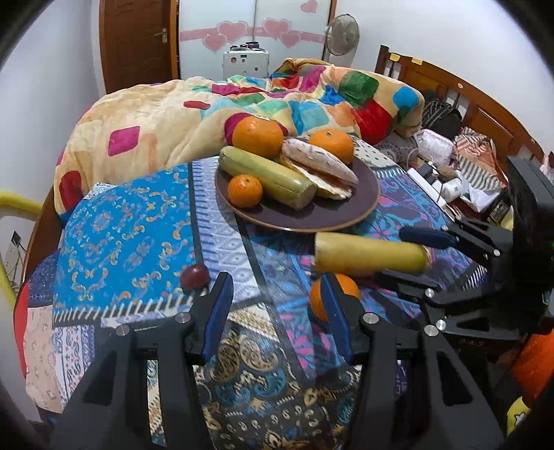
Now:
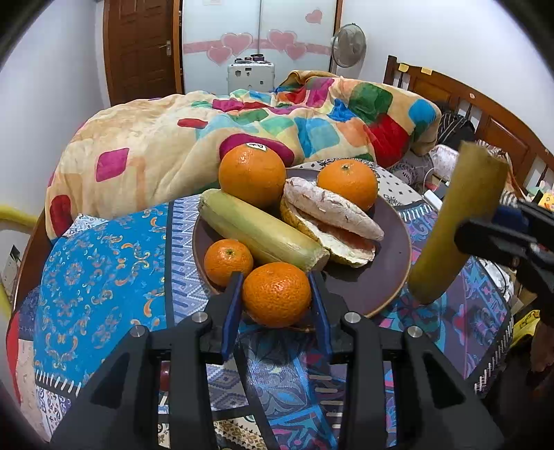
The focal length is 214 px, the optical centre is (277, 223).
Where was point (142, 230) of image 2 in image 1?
[166, 182]
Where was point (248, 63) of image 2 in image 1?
[243, 51]
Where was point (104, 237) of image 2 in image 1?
[131, 190]
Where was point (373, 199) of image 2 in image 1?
[351, 157]
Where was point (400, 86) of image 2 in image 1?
[391, 74]
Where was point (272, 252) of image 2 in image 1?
[276, 182]
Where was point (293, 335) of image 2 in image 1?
[293, 244]
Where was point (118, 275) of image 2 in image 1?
[149, 214]
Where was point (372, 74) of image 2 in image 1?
[364, 63]
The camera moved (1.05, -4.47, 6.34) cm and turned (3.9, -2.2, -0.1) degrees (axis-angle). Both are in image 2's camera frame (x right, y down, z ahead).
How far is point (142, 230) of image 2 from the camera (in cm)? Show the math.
Match in image 1: (166, 182)
Lens distortion: too large to triangulate
Estimated depth ≈ 19.8 cm
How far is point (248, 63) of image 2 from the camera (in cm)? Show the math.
Match in image 1: (243, 51)
Lens distortion: too large to triangulate
Estimated depth ≈ 127.0 cm
